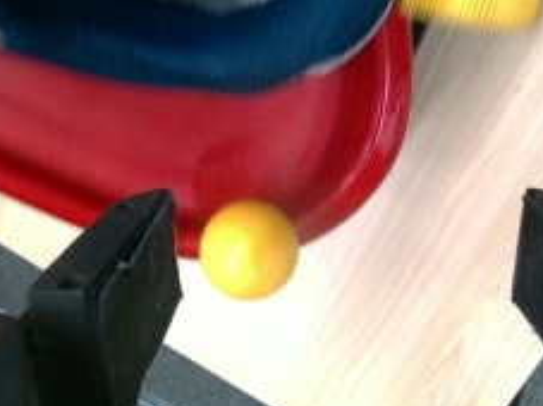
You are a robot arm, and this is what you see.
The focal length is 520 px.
Quick one: point column 441, row 130 nearer the lens than point column 223, row 325? True or false?
Answer:
true
Length of the straight line joining point column 441, row 130 and point column 386, row 340? Measure in inches.
Answer:
about 8.5 inches
I want to know how far point column 462, row 388 is from the camera. Measure in inches.
Answer:
about 20.2 inches
Point column 501, row 144 is how far from the camera? Measure in inches.
Answer:
about 17.9 inches
Depth to point column 56, row 170, please. Measure in inches.
Answer:
about 7.1 inches
